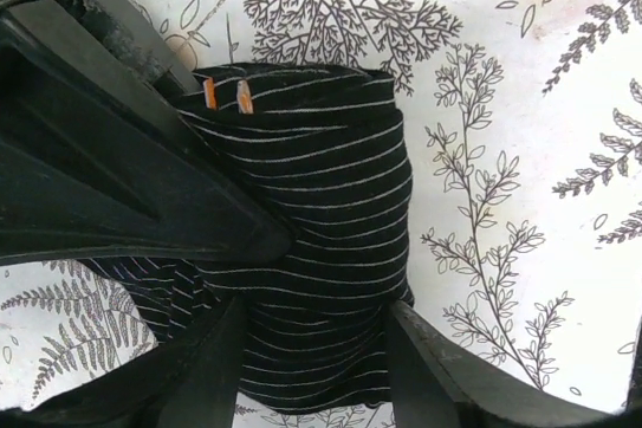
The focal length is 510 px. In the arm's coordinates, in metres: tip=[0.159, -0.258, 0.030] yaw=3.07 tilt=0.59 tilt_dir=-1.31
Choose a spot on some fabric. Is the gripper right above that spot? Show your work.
Fabric: at (312, 151)
Going straight down, the gripper lands at: (312, 310)
Gap right in the picture: about 0.005 m
Gap up in the picture: about 0.047 m
Picture right, in the arm's axes = (cos(yaw), sin(yaw)) = (cos(3.07), sin(3.07)) = (-0.997, 0.072)
Picture up, in the arm's axes = (-sin(yaw), cos(yaw)) = (-0.072, -0.997)
Move = gap right * picture right + gap up * picture up = 0.005 * (-0.997, 0.072) + 0.047 * (-0.072, -0.997) = (-0.008, -0.046) m
Target = tip + move = (0.159, -0.258) + (-0.008, -0.046) = (0.151, -0.304) m
Distance to move = sqrt((-0.008)^2 + (-0.046)^2) = 0.047 m
Lined up (within 0.02 m)? 0.047 >= 0.02, so no
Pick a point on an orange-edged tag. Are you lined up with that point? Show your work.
Orange-edged tag: at (246, 110)
Going straight down, the gripper lands at: (312, 310)
Gap right in the picture: about -0.012 m
Gap up in the picture: about 0.057 m
Picture right, in the arm's axes = (cos(yaw), sin(yaw)) = (cos(3.07), sin(3.07)) = (-0.997, 0.072)
Picture up, in the arm's axes = (-sin(yaw), cos(yaw)) = (-0.072, -0.997)
Move = gap right * picture right + gap up * picture up = -0.012 * (-0.997, 0.072) + 0.057 * (-0.072, -0.997) = (0.008, -0.058) m
Target = tip + move = (0.159, -0.258) + (0.008, -0.058) = (0.167, -0.316) m
Distance to move = sqrt(0.008^2 + (-0.058)^2) = 0.059 m
Lined up (within 0.02 m)? 0.059 >= 0.02, so no
